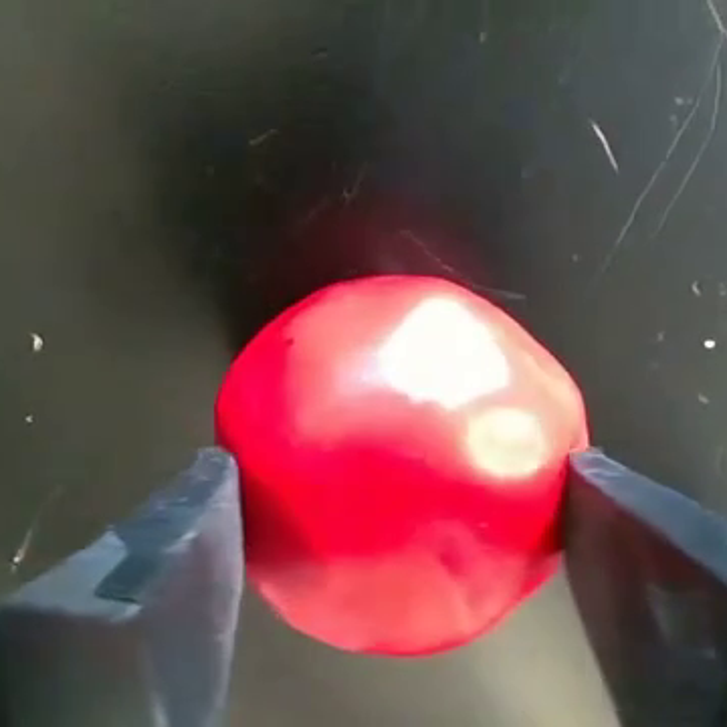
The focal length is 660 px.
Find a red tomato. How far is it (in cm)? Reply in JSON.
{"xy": [404, 410], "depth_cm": 9.2}
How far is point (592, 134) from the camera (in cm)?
13.2
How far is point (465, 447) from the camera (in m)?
0.093
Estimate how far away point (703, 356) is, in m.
0.155
